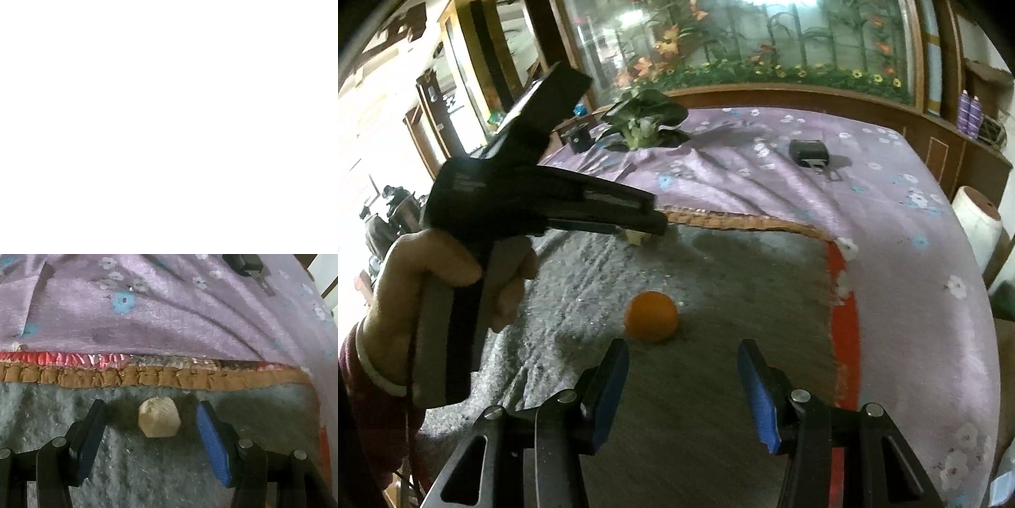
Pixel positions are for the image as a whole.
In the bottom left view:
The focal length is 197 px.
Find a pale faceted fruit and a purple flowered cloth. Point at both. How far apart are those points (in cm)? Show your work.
Pale faceted fruit: pixel (159, 417), depth ≈ 11.5 cm
Purple flowered cloth: pixel (153, 302), depth ≈ 17.3 cm
Gap in the image plane ≈ 8.6 cm
Depth gap = 17.3 − 11.5 = 5.8 cm
Distance = √(gap in the image plane² + depth gap²) = √(8.6² + 5.8²) = 10.4 cm
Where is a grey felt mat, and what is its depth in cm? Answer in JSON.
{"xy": [121, 501], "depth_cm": 10.0}
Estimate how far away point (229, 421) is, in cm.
13.4
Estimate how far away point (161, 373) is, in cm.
13.8
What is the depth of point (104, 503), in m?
0.10
